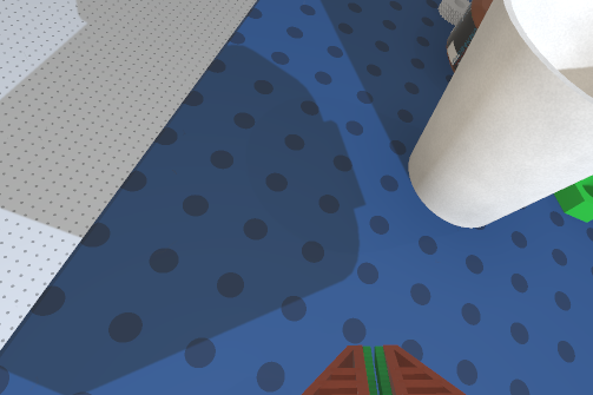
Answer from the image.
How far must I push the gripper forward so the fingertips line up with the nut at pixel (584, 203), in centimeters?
10.0 centimeters
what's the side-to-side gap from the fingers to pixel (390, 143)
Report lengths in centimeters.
right by 1.7 centimeters
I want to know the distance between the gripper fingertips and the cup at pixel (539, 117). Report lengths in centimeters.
8.5 centimeters
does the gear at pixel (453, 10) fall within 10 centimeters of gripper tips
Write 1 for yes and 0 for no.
0
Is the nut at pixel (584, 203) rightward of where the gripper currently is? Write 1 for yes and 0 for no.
1
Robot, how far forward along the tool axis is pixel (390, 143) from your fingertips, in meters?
0.101 meters
